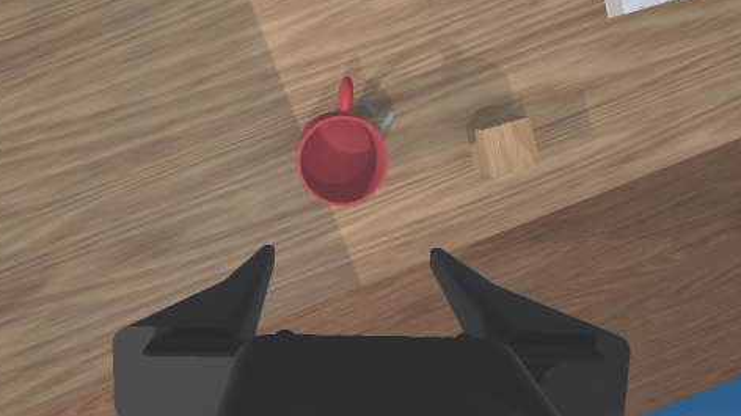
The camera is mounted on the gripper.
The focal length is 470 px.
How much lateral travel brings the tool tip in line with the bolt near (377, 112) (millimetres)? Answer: Right: 45 mm.
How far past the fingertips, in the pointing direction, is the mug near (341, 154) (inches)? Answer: 13.9 in.
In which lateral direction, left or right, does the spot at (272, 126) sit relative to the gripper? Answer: Left.
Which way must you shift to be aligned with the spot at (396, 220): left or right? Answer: Right.
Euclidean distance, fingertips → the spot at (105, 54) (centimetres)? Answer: 43.4 cm.
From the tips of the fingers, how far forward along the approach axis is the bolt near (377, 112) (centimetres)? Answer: 34.8 cm.
